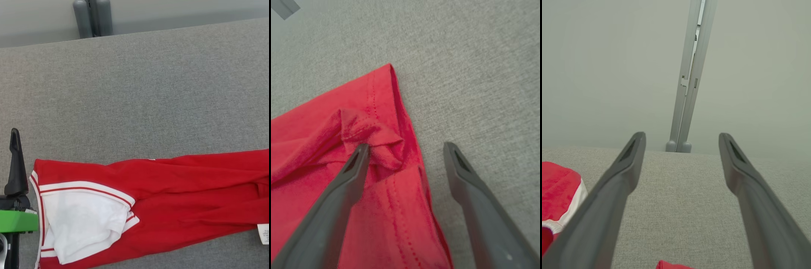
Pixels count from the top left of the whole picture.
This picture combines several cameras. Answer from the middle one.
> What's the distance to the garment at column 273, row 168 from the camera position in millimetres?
approx. 128 millimeters
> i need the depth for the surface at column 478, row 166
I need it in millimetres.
approx. 100 millimeters
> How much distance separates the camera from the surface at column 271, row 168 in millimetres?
approx. 134 millimeters
